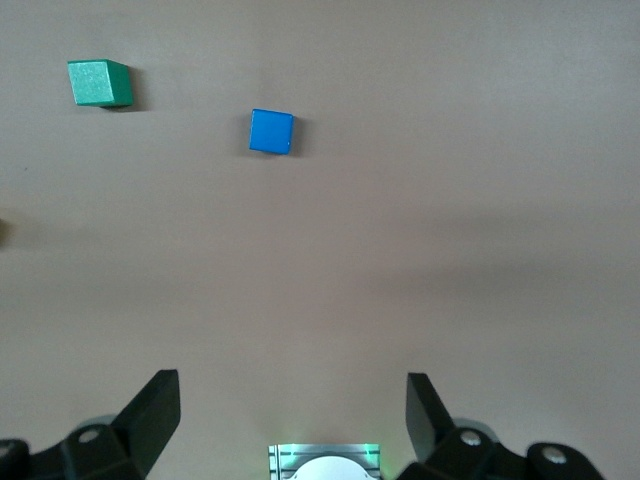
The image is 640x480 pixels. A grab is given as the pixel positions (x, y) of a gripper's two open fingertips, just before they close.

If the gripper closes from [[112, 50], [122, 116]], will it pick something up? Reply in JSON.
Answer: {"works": true}

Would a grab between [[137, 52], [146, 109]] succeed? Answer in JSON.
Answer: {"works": false, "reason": "misses"}

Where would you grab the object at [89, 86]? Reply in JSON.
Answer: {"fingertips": [[97, 49], [111, 120]]}

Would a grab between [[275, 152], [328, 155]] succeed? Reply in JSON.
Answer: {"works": false, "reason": "finger_hits_object"}

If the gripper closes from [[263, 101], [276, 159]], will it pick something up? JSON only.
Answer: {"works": true}

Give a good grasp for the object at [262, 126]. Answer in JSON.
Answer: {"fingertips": [[246, 127], [300, 135]]}

